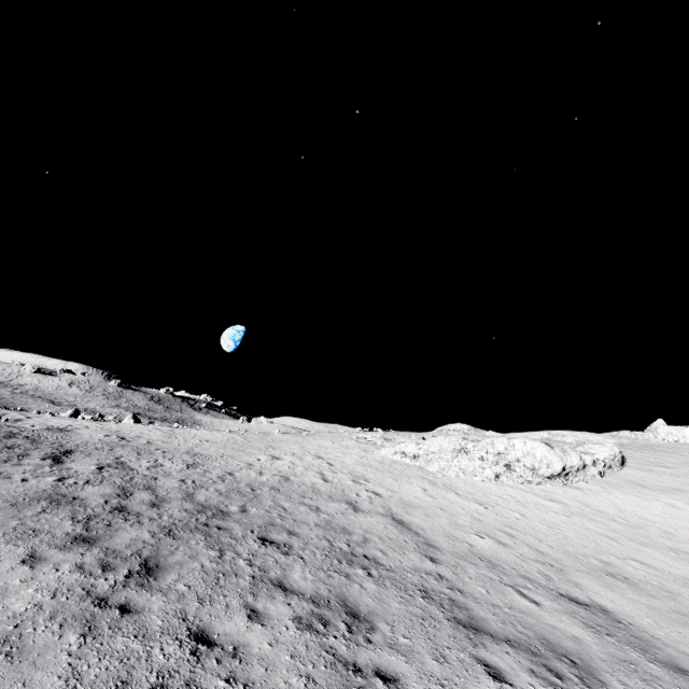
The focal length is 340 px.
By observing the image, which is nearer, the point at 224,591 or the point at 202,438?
the point at 224,591

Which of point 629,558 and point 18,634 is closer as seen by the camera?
point 18,634

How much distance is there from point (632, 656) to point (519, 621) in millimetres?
2119

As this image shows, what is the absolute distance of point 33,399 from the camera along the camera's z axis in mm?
63938

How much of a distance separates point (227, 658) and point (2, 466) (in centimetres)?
1158

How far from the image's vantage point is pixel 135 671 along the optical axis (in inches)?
171

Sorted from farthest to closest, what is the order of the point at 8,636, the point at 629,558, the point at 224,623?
the point at 629,558 > the point at 224,623 > the point at 8,636

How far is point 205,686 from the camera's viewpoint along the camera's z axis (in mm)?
4352

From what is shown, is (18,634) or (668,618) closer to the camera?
(18,634)

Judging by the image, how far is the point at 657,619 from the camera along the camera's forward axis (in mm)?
8602

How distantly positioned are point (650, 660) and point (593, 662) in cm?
154

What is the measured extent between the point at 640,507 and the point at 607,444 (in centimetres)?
619

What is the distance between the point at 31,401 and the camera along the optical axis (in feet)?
201

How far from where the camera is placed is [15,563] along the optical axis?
5.96 m

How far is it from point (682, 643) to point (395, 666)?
7416 millimetres

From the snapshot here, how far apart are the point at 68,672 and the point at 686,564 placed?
1749 cm

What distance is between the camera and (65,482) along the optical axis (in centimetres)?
1082

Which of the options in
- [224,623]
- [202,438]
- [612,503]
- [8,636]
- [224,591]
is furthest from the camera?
[202,438]

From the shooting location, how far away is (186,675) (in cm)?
445

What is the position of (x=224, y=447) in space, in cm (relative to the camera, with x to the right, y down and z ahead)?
(-849, 727, 2438)

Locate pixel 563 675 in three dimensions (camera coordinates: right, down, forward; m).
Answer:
(3.83, 5.78, 6.02)

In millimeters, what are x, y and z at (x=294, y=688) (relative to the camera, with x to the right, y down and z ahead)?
(-672, 4618, 4625)

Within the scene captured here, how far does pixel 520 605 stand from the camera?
26.9ft
